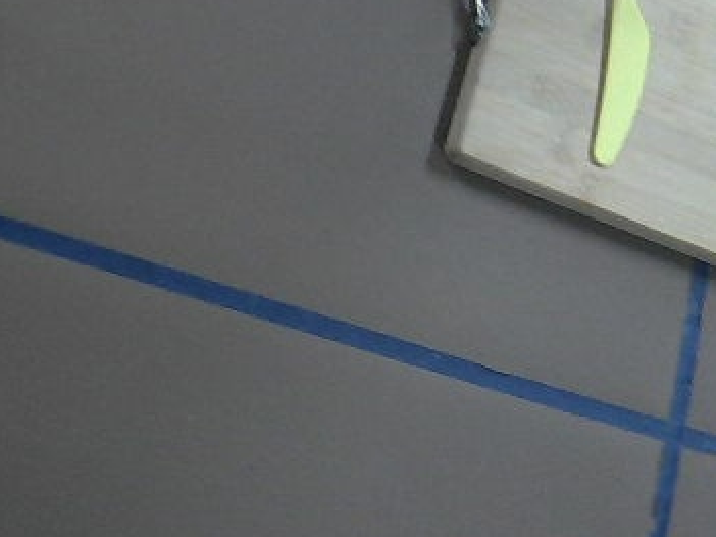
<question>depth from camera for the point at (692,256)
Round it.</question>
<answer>Depth: 19 in.</answer>
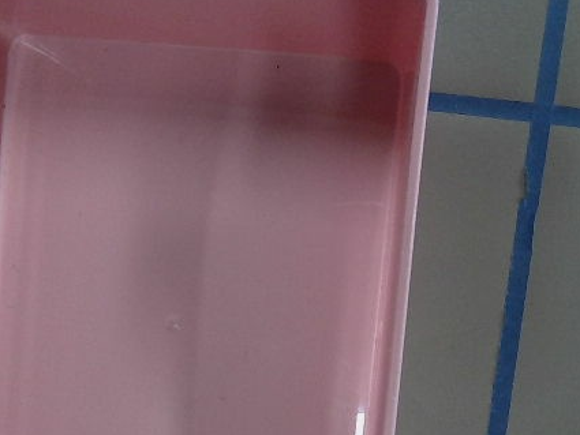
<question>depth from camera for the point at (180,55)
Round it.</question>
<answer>Depth: 14 in.</answer>
